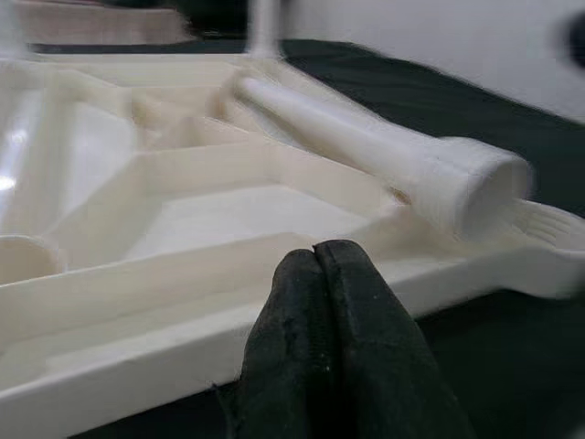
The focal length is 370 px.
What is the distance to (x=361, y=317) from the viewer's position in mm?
64

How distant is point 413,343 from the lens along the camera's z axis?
0.060 meters

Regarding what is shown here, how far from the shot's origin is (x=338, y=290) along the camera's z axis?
0.070m

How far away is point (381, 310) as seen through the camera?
0.065 meters

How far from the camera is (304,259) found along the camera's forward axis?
8.4 cm

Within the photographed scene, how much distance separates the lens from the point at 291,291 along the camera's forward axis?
2.81 inches
